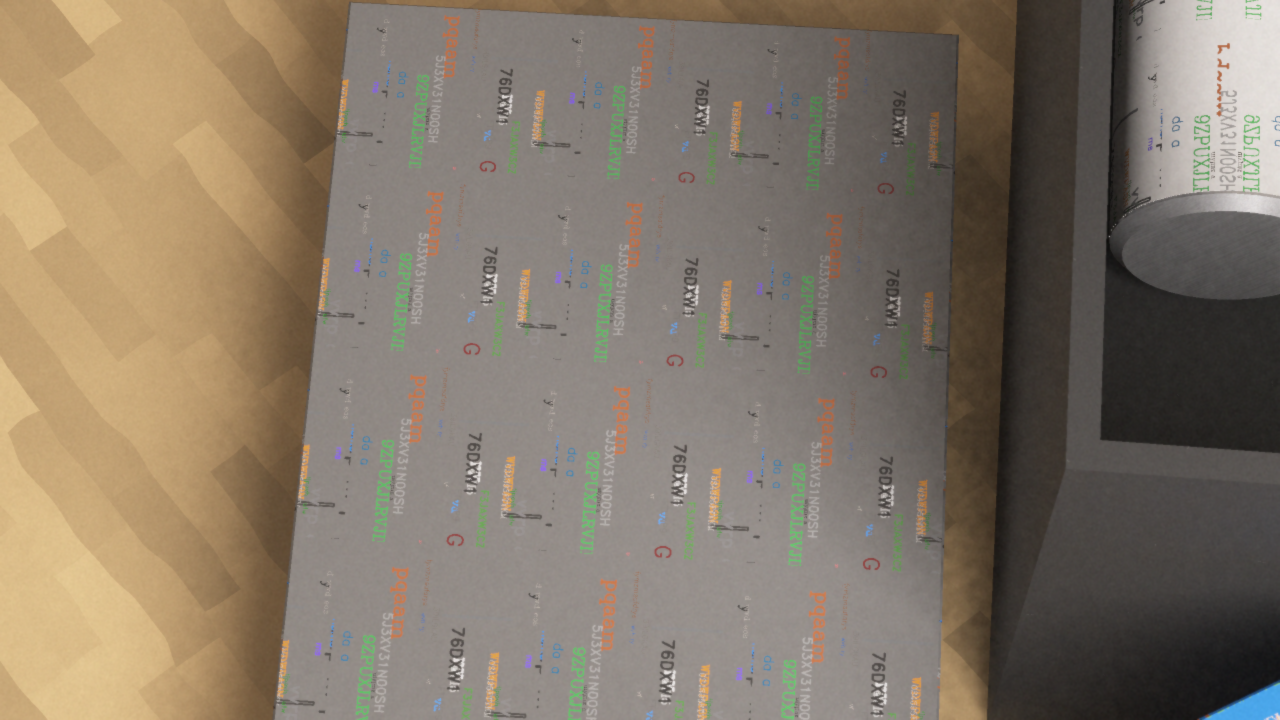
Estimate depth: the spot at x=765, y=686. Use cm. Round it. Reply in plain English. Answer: The spot at x=765, y=686 lies at roughly 103 centimetres from the camera.
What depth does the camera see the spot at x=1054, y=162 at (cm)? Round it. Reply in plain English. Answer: The camera's distance to the spot at x=1054, y=162 comes out to 99 centimetres.
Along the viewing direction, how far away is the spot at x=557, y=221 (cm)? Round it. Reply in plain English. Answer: The spot at x=557, y=221 is at a depth of 109 centimetres.
